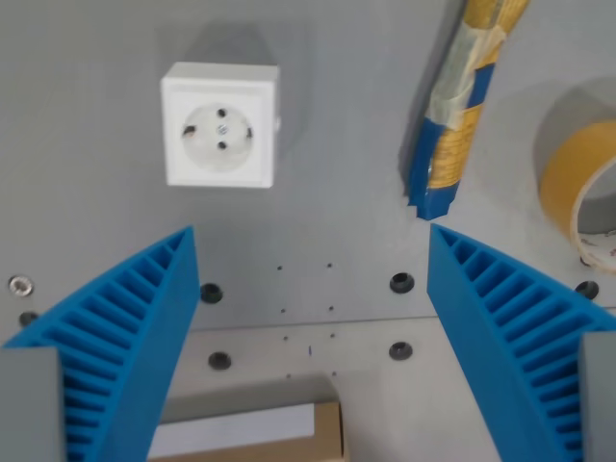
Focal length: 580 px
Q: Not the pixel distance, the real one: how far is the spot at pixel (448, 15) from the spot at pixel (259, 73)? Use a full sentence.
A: distance from the spot at pixel (448, 15) to the spot at pixel (259, 73) is roughly 0.118 m
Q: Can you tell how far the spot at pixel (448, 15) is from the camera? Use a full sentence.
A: The spot at pixel (448, 15) appears at a camera distance of 0.351 m.
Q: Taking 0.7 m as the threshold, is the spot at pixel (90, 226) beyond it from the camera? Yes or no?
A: No.
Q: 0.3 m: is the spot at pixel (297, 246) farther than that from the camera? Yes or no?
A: Yes.
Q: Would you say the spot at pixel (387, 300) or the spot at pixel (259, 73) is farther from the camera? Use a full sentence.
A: Of the pair the spot at pixel (387, 300) and the spot at pixel (259, 73), the one farther out is the spot at pixel (387, 300).
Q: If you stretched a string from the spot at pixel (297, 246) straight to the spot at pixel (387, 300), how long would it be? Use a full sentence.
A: The spot at pixel (297, 246) and the spot at pixel (387, 300) are 0.081 m apart.
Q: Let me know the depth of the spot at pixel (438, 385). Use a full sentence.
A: In this image, the depth of the spot at pixel (438, 385) is roughly 0.472 m.
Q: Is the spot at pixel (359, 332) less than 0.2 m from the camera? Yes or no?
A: No.
